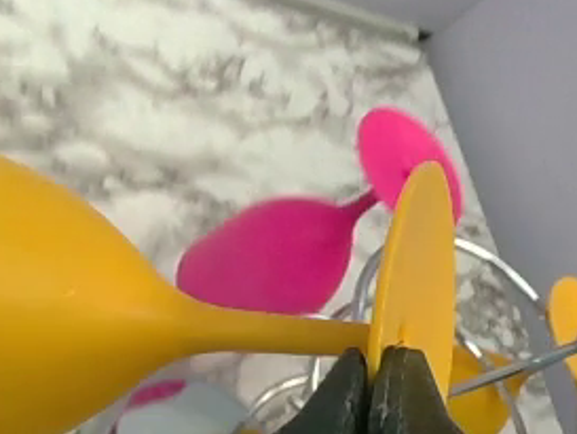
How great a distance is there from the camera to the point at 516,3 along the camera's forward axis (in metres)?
0.97

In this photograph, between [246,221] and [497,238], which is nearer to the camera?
[246,221]

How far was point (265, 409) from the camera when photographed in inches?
24.07

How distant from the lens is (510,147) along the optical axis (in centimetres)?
97.4

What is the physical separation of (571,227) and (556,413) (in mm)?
211

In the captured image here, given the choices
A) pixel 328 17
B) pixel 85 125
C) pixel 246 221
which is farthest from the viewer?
pixel 328 17

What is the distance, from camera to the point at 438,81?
105.3 cm

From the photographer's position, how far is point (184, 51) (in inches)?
28.69

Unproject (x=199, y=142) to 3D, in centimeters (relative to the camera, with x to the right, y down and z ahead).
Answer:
(-6.9, -5.9, 69.1)

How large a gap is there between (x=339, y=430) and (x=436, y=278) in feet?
0.28

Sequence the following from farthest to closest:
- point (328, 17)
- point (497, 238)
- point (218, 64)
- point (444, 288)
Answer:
point (497, 238) → point (328, 17) → point (218, 64) → point (444, 288)

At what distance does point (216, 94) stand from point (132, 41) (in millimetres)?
81

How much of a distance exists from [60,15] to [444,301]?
1.763ft

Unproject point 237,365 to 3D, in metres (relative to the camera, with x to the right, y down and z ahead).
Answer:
(-0.036, 0.109, 0.615)

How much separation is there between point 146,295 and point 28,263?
0.02 metres

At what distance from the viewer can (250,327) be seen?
0.17m

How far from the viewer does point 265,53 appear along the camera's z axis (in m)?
0.80

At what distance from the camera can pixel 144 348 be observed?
0.18 m

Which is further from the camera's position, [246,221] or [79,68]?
[79,68]

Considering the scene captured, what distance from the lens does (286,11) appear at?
854mm

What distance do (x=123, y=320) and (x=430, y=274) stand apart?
6.4 cm

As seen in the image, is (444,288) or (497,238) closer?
(444,288)

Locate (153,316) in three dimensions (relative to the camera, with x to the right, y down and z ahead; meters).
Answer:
(-0.028, 0.021, 0.179)
